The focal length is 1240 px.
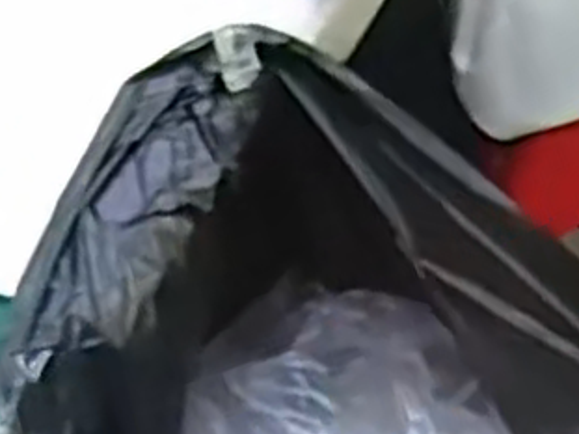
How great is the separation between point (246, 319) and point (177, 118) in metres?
0.288

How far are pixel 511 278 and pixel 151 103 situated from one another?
0.251m

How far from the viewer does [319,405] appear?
0.718 m

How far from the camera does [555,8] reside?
1.190 metres

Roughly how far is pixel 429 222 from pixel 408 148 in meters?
0.049

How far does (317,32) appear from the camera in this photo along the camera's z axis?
2.809 feet

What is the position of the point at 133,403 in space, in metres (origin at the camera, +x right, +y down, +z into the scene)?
(-0.076, 0.090, 0.599)

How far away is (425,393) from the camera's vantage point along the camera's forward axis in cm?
87.8

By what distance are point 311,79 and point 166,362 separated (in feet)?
0.805

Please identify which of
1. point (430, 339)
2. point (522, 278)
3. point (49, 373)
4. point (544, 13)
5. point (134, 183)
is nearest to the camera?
point (49, 373)

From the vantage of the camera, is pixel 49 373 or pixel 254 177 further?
pixel 254 177

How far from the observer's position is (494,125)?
126.9cm

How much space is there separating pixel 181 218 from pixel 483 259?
8.65 inches

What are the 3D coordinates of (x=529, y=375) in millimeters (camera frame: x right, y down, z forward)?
(155, 102, 796)

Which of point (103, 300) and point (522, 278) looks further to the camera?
point (522, 278)

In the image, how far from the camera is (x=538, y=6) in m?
1.198

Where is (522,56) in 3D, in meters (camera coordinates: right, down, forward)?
(0.229, -0.157, 1.214)

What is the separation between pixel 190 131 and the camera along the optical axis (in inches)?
27.90

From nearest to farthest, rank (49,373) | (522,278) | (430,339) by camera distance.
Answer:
(49,373) < (522,278) < (430,339)

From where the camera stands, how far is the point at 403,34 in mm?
1266

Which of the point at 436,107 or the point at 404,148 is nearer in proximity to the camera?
the point at 404,148

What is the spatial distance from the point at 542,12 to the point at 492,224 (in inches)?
18.79

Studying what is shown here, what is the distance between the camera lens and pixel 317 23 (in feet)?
2.821
